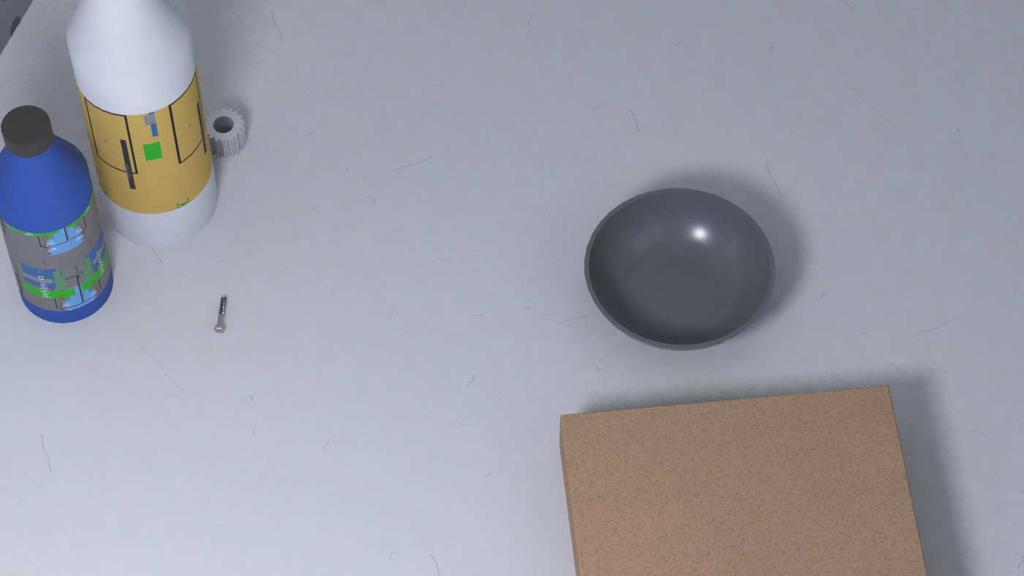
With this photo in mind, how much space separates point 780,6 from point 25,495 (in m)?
0.631

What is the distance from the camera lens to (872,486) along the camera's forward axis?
1689 mm

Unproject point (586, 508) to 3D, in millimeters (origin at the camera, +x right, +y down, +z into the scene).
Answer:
(45, 135, 1681)

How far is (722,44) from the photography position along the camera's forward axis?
75.71 inches

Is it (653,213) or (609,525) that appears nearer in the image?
(609,525)

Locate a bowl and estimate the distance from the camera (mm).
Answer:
(679, 269), 1818 mm

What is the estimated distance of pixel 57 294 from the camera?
1.771 metres

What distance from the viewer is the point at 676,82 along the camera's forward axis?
1905 mm

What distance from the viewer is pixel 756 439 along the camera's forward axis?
1707 mm

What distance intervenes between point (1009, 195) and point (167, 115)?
1.866 feet

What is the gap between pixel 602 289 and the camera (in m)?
1.792

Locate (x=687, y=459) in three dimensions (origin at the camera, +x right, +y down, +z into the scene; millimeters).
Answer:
(108, 106, 1700)

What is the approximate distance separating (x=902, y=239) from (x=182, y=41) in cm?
50.1

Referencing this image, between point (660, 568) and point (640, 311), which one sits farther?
point (640, 311)

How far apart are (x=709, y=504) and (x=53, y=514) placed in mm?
411

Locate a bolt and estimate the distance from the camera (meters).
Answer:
(221, 316), 1.798 meters

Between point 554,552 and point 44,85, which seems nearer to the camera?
point 554,552

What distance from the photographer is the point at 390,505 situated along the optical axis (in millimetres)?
1729

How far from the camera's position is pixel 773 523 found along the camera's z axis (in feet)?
5.497
